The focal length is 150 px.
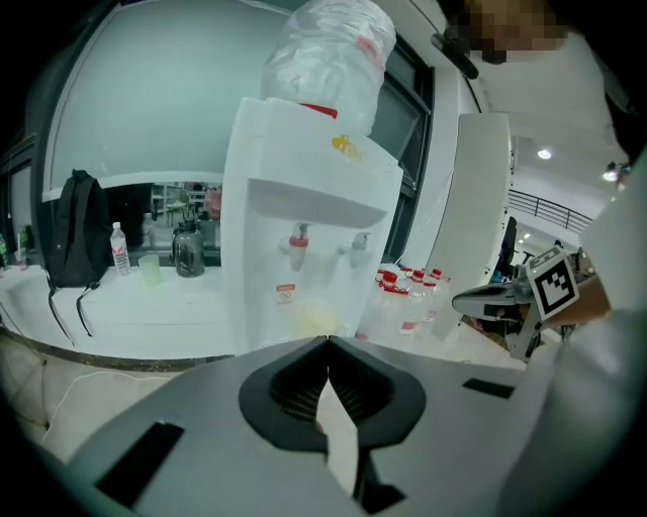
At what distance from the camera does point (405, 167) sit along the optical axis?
119.7cm

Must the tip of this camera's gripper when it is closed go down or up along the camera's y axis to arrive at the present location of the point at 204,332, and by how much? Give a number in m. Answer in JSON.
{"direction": "down", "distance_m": 0.219}

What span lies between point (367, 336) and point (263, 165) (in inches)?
27.34

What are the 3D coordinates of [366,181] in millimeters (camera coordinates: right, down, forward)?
(63, -123, 221)

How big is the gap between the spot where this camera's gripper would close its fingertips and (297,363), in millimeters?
44

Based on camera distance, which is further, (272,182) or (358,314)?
(358,314)

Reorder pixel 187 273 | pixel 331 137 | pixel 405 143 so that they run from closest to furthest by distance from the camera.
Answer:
pixel 331 137
pixel 187 273
pixel 405 143

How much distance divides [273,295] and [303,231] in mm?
131

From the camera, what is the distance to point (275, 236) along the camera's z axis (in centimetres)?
21.8

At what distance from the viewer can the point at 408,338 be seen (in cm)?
83.6

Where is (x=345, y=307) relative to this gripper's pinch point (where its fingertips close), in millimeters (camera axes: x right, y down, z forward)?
(37, 62, 241)

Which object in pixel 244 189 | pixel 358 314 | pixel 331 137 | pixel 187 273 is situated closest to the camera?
pixel 244 189

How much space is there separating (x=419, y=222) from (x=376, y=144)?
1.218m

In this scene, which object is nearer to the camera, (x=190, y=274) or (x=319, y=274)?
(x=319, y=274)

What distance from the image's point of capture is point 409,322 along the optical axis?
0.752 m

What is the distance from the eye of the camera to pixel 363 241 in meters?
0.243

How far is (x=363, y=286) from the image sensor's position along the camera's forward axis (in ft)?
1.113

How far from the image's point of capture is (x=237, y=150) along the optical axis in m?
0.128

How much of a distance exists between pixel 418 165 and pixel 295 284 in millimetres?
1486

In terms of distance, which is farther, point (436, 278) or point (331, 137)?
point (436, 278)

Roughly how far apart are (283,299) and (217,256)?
579mm

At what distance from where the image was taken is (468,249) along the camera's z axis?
0.846 metres

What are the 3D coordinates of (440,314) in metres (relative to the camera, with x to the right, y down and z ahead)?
(0.877, 0.428, 0.978)

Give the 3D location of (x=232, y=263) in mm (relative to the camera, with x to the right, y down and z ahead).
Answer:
(-115, 5, 170)

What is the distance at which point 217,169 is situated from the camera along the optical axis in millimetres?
563

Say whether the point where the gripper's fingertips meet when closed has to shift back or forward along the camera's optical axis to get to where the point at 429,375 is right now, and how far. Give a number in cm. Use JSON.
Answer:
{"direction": "back", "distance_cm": 5.7}
